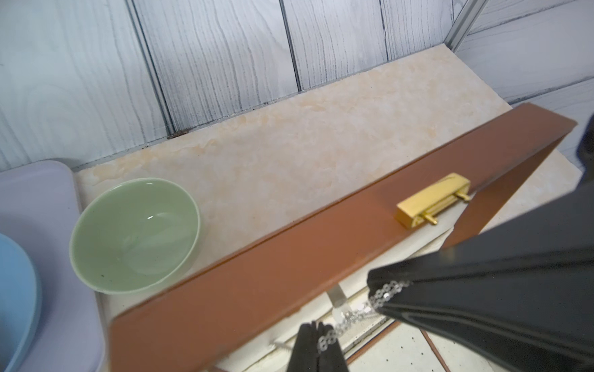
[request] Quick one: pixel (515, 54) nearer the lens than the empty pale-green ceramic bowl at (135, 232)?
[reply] No.
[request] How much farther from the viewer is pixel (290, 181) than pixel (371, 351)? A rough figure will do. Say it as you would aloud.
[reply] One hundred twenty-four millimetres.
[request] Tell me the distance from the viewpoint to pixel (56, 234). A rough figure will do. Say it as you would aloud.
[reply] Two hundred sixty-eight millimetres.
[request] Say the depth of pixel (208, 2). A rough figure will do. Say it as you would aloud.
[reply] Two hundred ninety-two millimetres.
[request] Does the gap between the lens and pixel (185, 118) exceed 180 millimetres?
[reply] Yes.
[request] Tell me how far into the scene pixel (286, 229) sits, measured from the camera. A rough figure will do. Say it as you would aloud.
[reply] Ninety millimetres.
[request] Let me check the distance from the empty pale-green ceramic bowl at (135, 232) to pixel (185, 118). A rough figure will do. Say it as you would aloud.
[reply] One hundred eighty millimetres.
